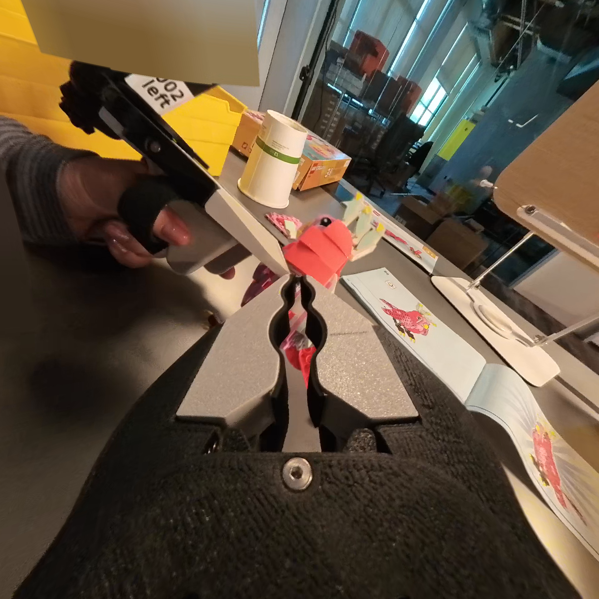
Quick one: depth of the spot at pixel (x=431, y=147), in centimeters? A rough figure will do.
475 cm.
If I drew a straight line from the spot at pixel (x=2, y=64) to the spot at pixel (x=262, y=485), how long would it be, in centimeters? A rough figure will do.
31 cm.
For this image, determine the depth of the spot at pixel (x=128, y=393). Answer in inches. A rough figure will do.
6 in.
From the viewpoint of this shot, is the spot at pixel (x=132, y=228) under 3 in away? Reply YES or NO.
NO.
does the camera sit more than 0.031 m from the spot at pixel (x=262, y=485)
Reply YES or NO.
YES.
